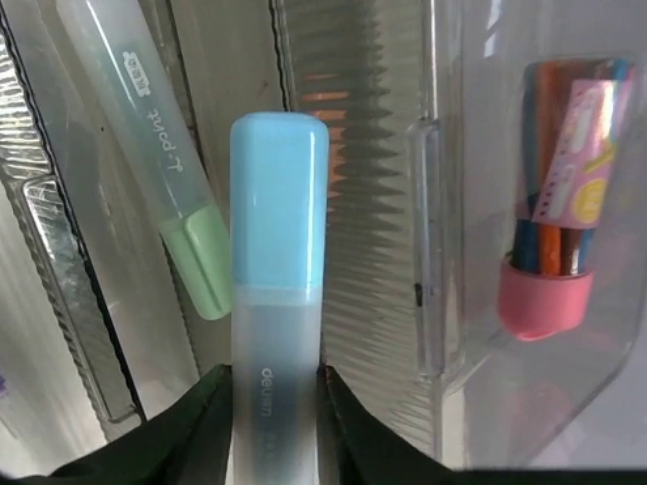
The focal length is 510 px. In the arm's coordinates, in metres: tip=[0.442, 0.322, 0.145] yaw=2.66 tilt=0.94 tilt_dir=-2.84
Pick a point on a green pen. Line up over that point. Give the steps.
Green pen: at (107, 30)
Where the gripper would land: (91, 297)
Gap right in the image ≈ -0.016 m (as if seen from straight overhead; perspective puts the point's pixel right of the landing spot)
Gap up in the image ≈ 0.096 m
Image right, in the arm's axes = (cos(yaw), sin(yaw)) = (cos(2.66), sin(2.66)) = (-0.886, 0.463)
Image up, in the arm's axes = (-sin(yaw), cos(yaw)) = (-0.463, -0.886)
Move = gap right · image right + gap up · image up = -0.016 · (-0.886, 0.463) + 0.096 · (-0.463, -0.886) = (-0.030, -0.092) m
New position = tip + move = (0.442, 0.322) + (-0.030, -0.092) = (0.412, 0.230) m
Length of the move = √((-0.030)² + (-0.092)²) = 0.097 m
Lined up already (within 0.02 m)? 0.097 ≥ 0.02, so no
